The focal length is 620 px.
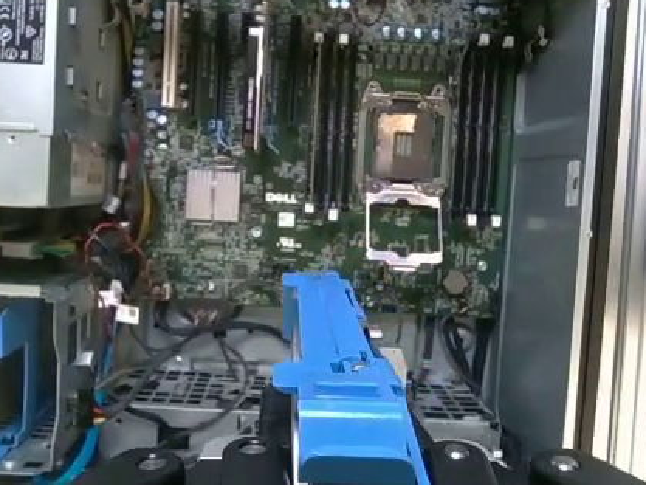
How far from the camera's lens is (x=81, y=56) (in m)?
0.401

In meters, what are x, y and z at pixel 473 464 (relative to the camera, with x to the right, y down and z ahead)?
(0.026, 0.039, 0.110)

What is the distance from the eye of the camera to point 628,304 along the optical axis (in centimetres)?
57.9

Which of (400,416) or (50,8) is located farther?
(50,8)

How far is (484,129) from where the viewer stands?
52.3 cm

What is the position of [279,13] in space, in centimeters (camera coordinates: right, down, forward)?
(-3.6, -19.2, 50.6)

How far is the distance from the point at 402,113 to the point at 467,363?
0.744 ft

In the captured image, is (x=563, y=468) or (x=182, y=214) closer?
(x=563, y=468)

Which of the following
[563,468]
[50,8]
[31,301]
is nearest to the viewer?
[563,468]

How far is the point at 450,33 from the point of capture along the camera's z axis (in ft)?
1.689

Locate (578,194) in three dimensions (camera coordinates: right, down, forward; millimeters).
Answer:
(161, -31, 397)

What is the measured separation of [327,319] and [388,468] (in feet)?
0.247

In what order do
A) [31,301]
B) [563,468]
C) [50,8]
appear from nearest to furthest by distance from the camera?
[563,468] < [50,8] < [31,301]

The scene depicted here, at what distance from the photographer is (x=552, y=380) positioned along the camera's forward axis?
0.420 m

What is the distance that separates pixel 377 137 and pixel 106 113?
0.221m

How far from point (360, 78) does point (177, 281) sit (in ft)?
0.762

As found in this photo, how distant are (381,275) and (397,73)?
0.559 ft

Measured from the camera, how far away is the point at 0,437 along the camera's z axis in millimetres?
419

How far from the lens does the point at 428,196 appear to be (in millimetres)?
522

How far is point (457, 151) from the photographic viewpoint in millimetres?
524

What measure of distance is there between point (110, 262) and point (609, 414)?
466 mm

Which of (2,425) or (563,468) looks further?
(2,425)

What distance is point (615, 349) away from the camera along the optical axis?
58.1 cm
